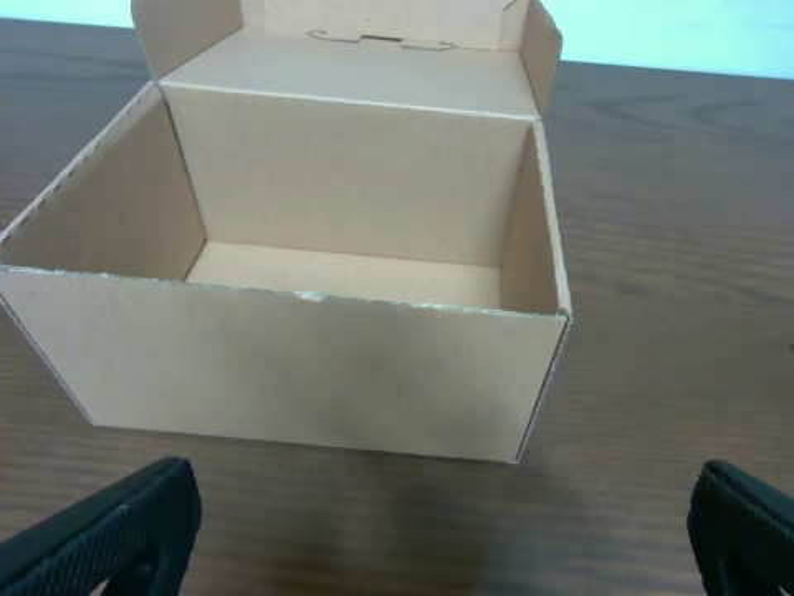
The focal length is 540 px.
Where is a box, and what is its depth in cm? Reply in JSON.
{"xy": [277, 273], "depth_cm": 31.7}
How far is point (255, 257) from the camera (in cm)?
32.6
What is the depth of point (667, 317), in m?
0.317
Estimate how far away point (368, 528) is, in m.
0.220
